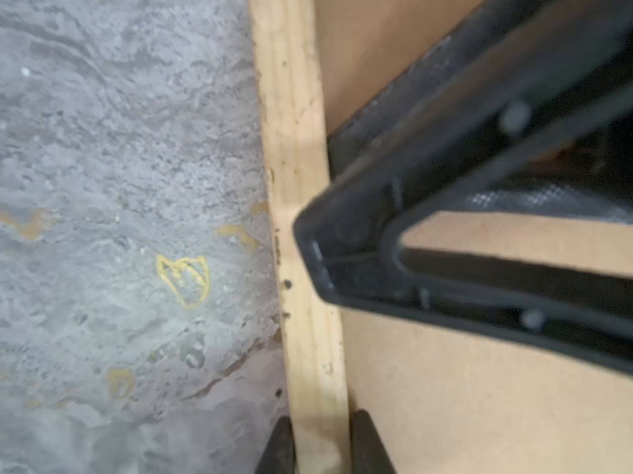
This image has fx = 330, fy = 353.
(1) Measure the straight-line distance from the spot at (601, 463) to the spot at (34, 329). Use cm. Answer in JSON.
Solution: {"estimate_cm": 19.8}
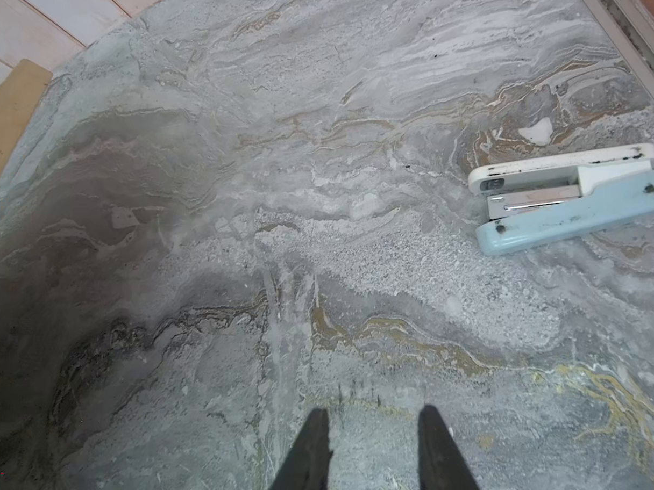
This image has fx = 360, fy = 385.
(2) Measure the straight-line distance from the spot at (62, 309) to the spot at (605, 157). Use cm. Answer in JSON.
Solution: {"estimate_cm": 44.4}
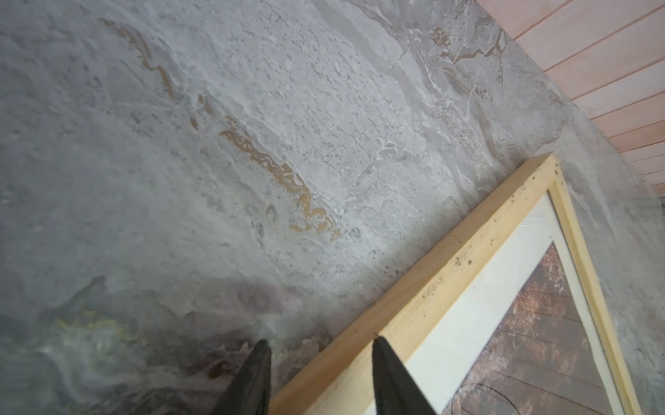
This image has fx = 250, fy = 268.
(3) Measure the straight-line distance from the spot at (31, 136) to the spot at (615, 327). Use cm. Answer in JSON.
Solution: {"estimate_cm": 53.2}
